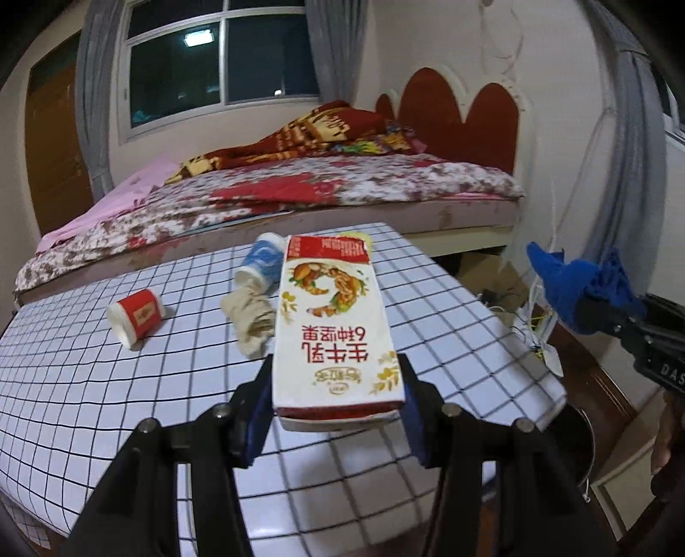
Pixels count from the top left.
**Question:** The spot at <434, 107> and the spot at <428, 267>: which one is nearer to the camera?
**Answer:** the spot at <428, 267>

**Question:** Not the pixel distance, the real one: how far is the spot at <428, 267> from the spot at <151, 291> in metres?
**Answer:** 0.442 m

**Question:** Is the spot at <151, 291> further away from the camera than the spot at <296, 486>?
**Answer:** yes

